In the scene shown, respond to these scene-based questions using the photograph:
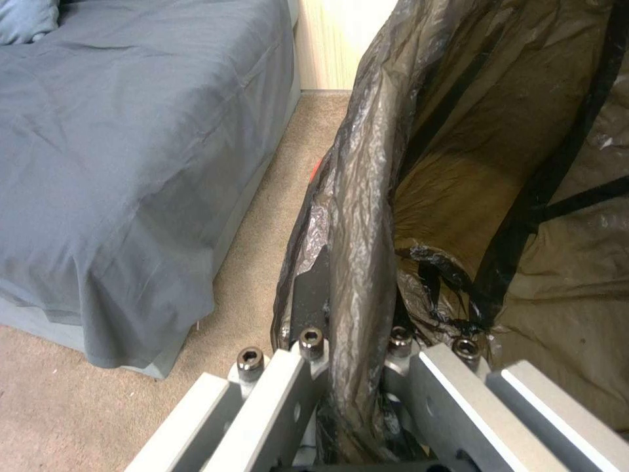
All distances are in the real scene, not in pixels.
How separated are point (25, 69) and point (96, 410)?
0.484 metres

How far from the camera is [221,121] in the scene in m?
0.529

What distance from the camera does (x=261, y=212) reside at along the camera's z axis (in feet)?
2.533

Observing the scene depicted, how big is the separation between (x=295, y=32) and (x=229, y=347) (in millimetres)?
696

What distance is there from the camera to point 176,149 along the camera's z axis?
0.442 meters

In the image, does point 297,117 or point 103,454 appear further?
point 297,117

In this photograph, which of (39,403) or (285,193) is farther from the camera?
(285,193)

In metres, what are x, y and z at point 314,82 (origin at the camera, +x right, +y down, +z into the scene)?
(0.001, -0.374, 1.020)

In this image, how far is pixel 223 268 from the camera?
0.703 m

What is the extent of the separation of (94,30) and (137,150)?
423mm

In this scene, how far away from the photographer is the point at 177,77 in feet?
1.635

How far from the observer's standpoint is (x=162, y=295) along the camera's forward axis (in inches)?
17.18

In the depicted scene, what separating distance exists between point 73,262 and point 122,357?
0.422 feet

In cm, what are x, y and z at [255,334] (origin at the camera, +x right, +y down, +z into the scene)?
(-10.8, 13.3, 59.8)

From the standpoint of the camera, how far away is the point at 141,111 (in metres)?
0.453

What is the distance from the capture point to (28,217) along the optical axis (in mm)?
377

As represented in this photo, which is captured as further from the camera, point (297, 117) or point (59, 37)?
point (297, 117)
